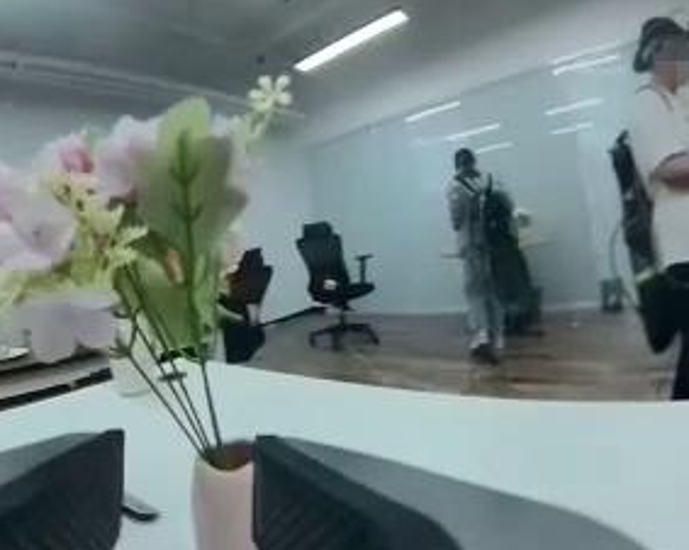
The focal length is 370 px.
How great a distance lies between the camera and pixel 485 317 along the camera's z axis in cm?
293.6

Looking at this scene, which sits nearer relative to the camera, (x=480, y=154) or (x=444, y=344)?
(x=444, y=344)

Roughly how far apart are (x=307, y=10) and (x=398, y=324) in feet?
11.446

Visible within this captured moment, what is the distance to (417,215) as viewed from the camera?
14.667 feet

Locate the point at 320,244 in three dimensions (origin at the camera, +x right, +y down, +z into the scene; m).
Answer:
(-0.241, -0.311, 3.868)

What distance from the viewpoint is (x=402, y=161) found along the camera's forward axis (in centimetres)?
449.4

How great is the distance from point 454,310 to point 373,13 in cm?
350.7

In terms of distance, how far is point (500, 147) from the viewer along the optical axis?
393.7 centimetres

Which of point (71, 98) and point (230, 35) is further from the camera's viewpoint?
point (230, 35)

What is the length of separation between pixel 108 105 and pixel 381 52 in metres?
3.362

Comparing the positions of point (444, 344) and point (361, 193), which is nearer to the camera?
point (444, 344)

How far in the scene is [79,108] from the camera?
2.691m

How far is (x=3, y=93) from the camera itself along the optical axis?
2.064 m

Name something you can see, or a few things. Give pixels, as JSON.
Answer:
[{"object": "flowers", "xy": [105, 203]}]

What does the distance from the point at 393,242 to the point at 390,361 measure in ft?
6.468

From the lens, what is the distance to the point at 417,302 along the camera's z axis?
4570mm

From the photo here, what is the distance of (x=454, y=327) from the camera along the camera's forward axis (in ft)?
12.520

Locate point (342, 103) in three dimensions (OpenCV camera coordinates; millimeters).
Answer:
(72, -2253, 4759)
